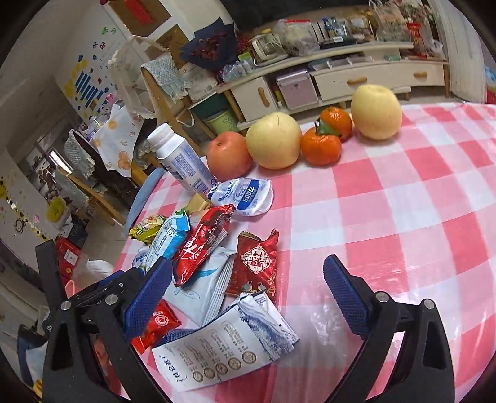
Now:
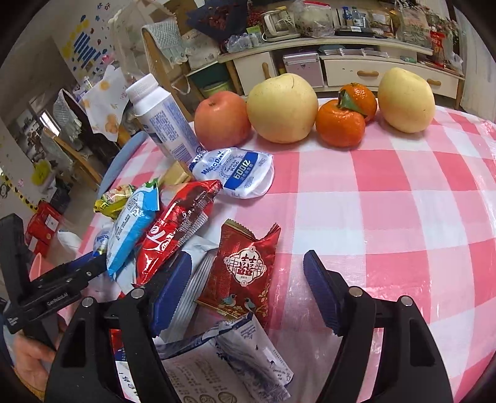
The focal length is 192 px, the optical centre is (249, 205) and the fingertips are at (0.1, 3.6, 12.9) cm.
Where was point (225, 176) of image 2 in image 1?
[236, 201]
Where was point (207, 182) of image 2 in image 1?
[224, 207]
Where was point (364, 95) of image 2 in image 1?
[338, 117]
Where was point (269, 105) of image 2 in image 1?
[262, 141]
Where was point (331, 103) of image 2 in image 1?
[311, 131]
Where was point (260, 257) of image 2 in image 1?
[266, 253]
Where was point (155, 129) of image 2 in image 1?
[176, 168]
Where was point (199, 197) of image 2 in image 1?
[219, 218]
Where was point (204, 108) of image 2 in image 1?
[214, 148]
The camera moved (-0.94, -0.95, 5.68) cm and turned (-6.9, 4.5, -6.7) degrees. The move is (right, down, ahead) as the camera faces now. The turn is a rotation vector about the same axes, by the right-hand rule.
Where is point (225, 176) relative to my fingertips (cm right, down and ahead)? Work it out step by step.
In image 1: (236, 201)
Lens distortion: small
Without the rotation = (236, 201) rotated by (6.9, -4.5, 6.7) degrees = (222, 175)
Parallax in x = 222 − 225 = -3 px, too small to triangulate
Depth ≈ 17.6 cm
Right of the camera = (x − centre x) × depth / focal length = (225 − 249) × 17.6 / 192 = -2.2 cm
Down from the camera = (y − centre y) × depth / focal length = (176 − 205) × 17.6 / 192 = -2.7 cm
Offset = (right, down, depth) − fingertips = (-2.2, -2.7, 17.6) − (0.1, 3.6, 12.9) = (-2.3, -6.3, 4.7) cm
Between the fingers? no
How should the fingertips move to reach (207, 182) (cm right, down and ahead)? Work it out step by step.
In image 1: (224, 207)
Lens distortion: small
Without the rotation = (224, 207) rotated by (6.9, -4.5, 6.7) degrees = (210, 180)
Parallax in x = 210 − 207 = 3 px, too small to triangulate
Depth ≈ 15.9 cm
Right of the camera = (x − centre x) × depth / focal length = (207 − 249) × 15.9 / 192 = -3.5 cm
Down from the camera = (y − centre y) × depth / focal length = (182 − 205) × 15.9 / 192 = -1.9 cm
Offset = (right, down, depth) − fingertips = (-3.5, -1.9, 15.9) − (0.1, 3.6, 12.9) = (-3.6, -5.5, 3.0) cm
Between the fingers? no
